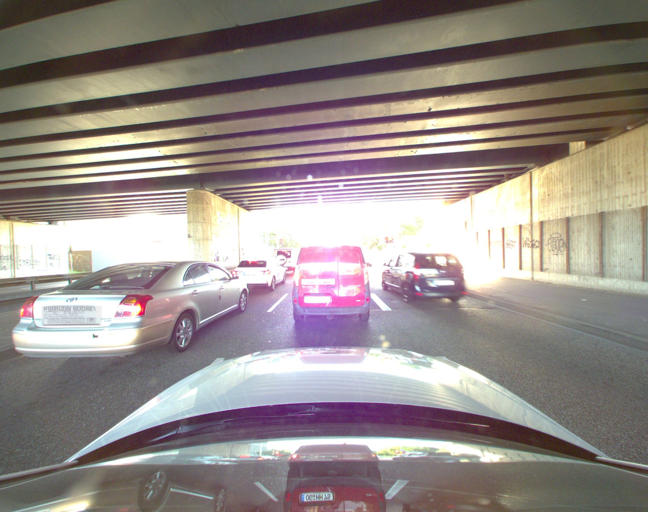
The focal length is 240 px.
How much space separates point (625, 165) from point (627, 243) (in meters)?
2.21

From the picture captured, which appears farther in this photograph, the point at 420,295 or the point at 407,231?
the point at 407,231

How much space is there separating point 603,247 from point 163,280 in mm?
11735

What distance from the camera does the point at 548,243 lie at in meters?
9.46

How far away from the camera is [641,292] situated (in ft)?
21.8

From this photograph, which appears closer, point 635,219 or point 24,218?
point 635,219

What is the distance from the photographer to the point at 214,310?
4786mm

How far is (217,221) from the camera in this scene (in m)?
13.7

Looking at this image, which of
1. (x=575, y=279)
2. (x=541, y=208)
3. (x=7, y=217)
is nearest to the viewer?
(x=575, y=279)

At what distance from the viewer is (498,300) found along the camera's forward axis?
705 centimetres

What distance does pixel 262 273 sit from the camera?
32.6 ft

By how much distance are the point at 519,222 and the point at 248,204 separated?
1636 centimetres

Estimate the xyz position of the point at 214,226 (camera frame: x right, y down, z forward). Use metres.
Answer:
(-6.26, -1.51, 13.27)

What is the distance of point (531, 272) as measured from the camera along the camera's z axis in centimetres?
1031

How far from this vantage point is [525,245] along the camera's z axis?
10.6 meters

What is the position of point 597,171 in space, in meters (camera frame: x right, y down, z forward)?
(8.51, -2.60, 7.67)

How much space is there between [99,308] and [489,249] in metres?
15.3

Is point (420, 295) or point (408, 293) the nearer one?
point (420, 295)

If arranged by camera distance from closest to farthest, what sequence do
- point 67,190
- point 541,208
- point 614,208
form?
point 614,208, point 541,208, point 67,190

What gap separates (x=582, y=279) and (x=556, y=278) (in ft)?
3.22

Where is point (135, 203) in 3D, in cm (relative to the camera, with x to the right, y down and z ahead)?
(-1302, -341, 1631)

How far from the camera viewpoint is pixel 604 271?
7550 mm

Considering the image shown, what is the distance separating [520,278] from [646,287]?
4.37m
